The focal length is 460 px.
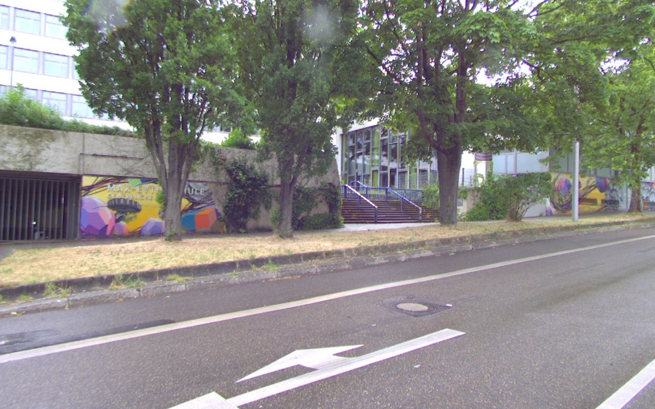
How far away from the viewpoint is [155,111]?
40.5 feet

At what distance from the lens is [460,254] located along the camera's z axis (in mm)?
12237

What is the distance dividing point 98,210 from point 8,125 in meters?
4.10

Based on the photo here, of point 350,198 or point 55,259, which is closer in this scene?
point 55,259

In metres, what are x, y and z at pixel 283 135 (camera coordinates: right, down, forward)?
(-1.15, -1.72, 11.85)

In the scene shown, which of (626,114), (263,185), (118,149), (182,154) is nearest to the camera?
(182,154)

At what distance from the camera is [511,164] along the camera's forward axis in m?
37.2

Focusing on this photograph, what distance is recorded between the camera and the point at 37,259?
950cm

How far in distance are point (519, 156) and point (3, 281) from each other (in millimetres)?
36169

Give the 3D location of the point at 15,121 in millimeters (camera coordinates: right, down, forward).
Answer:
(-11179, -2863, 15914)

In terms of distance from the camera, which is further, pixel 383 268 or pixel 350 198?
pixel 350 198

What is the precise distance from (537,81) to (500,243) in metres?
12.7

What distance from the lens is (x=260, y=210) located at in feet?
68.1

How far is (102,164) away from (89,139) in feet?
3.29

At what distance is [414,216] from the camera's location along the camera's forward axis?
97.6 ft

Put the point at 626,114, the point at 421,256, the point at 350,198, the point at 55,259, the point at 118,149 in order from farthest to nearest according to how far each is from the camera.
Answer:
the point at 350,198 > the point at 626,114 > the point at 118,149 > the point at 421,256 > the point at 55,259

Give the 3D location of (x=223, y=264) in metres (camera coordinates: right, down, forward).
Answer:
(-1.95, 1.08, 8.59)

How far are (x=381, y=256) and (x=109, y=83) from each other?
310 inches

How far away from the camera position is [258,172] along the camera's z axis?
2071 cm

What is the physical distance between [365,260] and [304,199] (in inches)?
468

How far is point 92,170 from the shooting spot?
1678 centimetres

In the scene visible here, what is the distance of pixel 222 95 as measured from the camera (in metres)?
11.4
